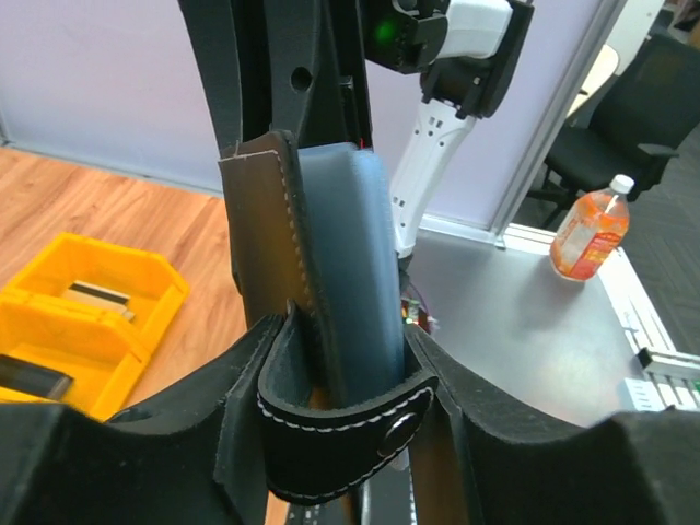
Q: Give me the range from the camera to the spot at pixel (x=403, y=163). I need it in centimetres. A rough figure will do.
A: I'd say 59 centimetres.
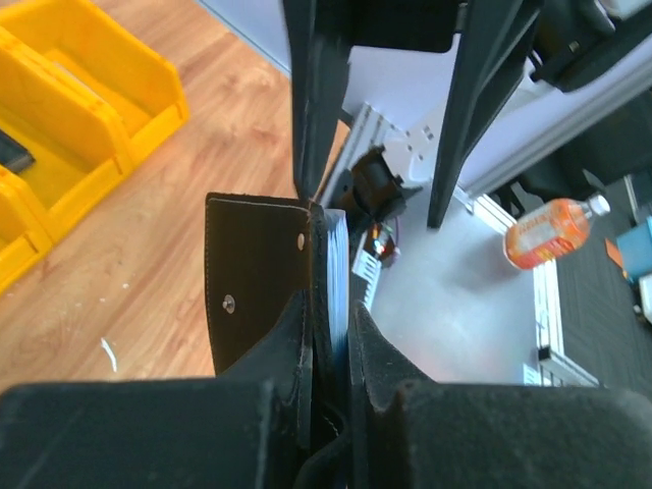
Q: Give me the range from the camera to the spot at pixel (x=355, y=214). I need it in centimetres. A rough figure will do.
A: I'd say 63 centimetres.
